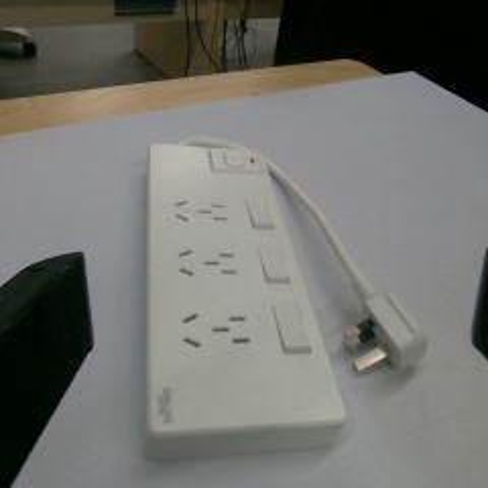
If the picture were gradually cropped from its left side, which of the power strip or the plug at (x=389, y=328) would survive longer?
The plug
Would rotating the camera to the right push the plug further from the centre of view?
No
